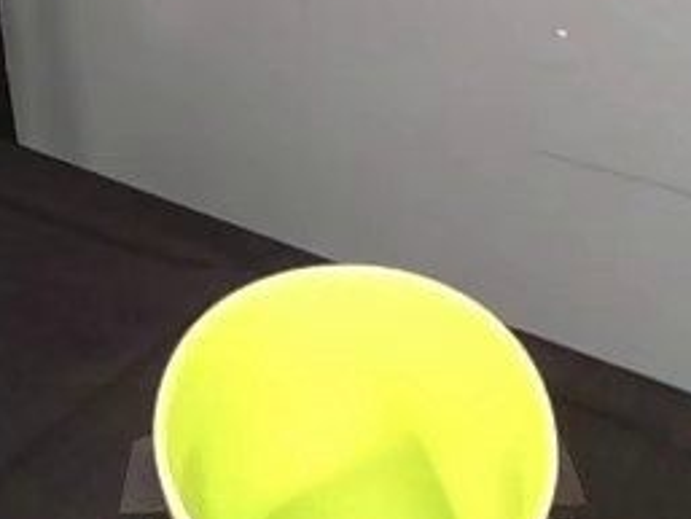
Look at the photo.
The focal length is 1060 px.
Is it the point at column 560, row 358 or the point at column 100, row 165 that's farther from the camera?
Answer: The point at column 100, row 165 is more distant.
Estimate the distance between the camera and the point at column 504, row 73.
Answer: Close to 28.7 in.
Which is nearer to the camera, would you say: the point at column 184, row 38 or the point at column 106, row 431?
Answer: It's the point at column 106, row 431.
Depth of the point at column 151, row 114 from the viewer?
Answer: Looks like 37.4 in.
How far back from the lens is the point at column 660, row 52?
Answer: I'd estimate 26.0 in.
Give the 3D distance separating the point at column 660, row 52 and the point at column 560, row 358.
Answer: My estimate is 10.9 in.
